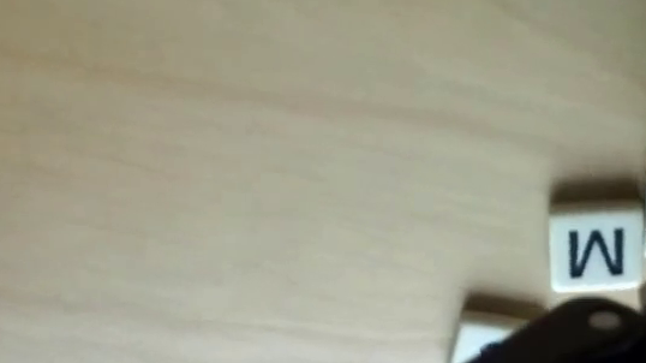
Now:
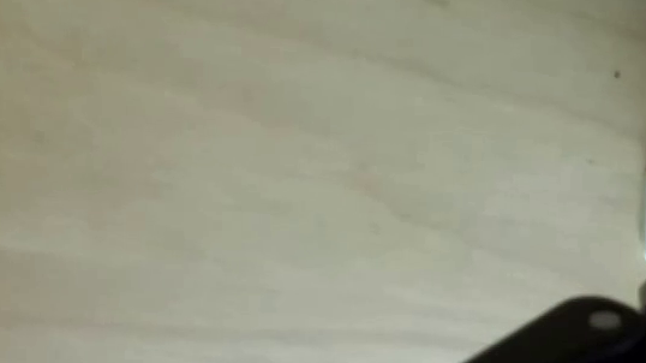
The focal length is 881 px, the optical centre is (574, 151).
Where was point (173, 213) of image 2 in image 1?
out of view
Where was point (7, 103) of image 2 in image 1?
out of view
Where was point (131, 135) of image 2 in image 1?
out of view
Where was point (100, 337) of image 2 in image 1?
[88, 83]
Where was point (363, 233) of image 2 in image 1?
out of view
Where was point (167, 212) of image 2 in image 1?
out of view
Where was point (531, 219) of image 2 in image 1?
out of view
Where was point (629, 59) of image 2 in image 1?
out of view
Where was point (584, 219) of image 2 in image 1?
out of view
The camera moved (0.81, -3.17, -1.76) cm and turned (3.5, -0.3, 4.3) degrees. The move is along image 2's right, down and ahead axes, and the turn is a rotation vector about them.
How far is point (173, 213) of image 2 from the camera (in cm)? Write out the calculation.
Match in image 1: out of view, so can't triangulate
Estimated depth ≈ 16.1 cm
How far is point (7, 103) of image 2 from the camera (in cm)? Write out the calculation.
Match in image 1: out of view, so can't triangulate
Estimated depth ≈ 15.0 cm
